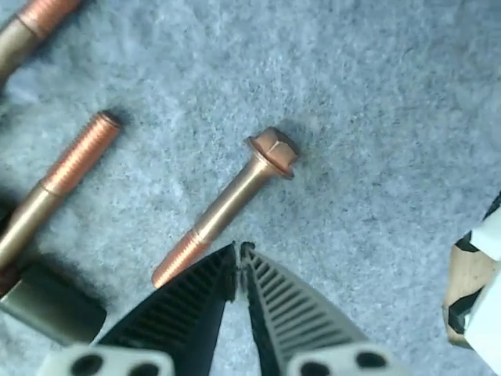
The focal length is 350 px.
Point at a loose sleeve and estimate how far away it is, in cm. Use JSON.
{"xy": [46, 309], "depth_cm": 12.4}
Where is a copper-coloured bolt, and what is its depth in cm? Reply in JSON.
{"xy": [227, 204], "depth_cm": 12.4}
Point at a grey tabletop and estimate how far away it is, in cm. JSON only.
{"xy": [376, 117], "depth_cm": 12.9}
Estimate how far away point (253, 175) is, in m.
0.119
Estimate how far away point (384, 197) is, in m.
0.146
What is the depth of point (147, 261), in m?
0.140
